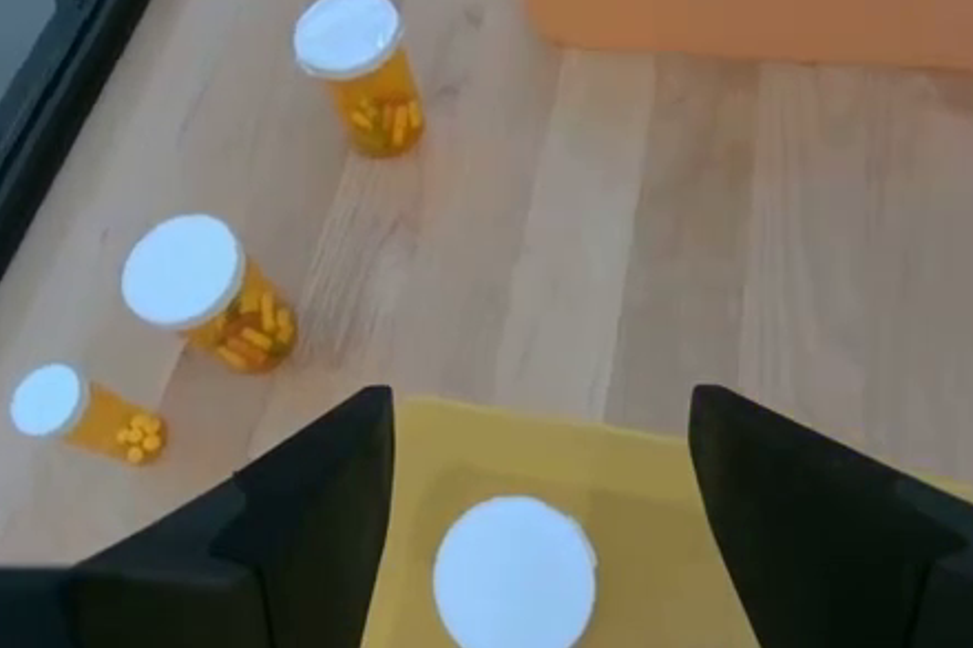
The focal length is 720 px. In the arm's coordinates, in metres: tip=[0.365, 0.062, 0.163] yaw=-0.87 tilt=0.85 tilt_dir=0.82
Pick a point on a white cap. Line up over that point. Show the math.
White cap: at (518, 582)
Where the gripper would land: (571, 536)
Offset right in the picture ~ -0.015 m
Offset up in the picture ~ -0.011 m
Picture right, in the arm's axes = (cos(yaw), sin(yaw)) = (cos(-0.87), sin(-0.87)) = (0.645, -0.764)
Picture up, in the arm's axes = (-sin(yaw), cos(yaw)) = (0.764, 0.645)
Move = offset right * picture right + offset up * picture up = -0.015 * (0.645, -0.764) + (-0.011) * (0.764, 0.645) = (-0.018, 0.004) m
New position = tip + move = (0.365, 0.062) + (-0.018, 0.004) = (0.347, 0.066) m
Distance to move = sqrt((-0.018)**2 + 0.004**2) = 0.018 m
Lined up already (within 0.02 m)? 0.018 < 0.02, so yes
